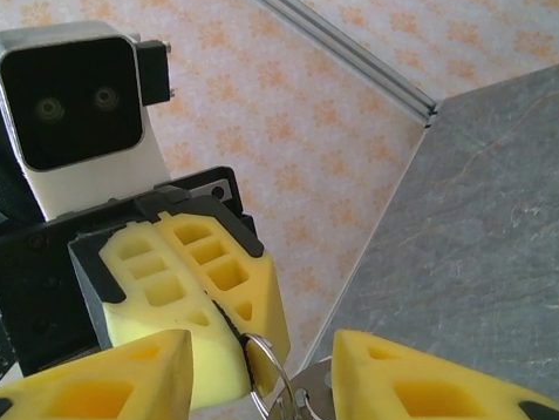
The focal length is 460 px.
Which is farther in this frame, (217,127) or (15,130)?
(217,127)

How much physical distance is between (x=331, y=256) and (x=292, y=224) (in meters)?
0.097

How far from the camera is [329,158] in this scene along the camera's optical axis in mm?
850

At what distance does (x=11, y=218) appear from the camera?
0.733 ft

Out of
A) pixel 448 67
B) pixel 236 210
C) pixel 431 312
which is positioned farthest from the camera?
pixel 448 67

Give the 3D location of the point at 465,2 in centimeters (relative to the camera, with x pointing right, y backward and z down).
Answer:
(24.7, -59.6, -27.5)

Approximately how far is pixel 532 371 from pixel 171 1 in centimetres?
72.3

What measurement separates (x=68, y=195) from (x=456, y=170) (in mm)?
610

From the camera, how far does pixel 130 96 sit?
156 millimetres

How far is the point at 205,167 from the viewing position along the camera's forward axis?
2.578 feet

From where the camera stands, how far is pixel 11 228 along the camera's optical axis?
233 mm

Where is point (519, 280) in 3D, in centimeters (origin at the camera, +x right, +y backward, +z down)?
(24.3, -47.6, 7.1)

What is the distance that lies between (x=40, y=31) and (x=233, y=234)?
0.092m

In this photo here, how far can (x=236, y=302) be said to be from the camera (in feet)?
0.406

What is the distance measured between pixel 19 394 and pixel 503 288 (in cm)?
50.5

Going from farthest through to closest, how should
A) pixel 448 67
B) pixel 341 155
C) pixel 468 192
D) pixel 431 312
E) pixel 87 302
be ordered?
pixel 341 155, pixel 448 67, pixel 468 192, pixel 431 312, pixel 87 302

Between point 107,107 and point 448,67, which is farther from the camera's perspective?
point 448,67

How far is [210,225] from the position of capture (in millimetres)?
152

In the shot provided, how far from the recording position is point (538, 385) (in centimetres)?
40.5

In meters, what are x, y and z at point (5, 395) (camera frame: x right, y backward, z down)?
(-0.039, -0.065, 0.026)

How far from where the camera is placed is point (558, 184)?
1.623ft

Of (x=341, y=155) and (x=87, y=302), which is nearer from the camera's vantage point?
(x=87, y=302)

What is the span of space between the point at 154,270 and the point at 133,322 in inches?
0.84
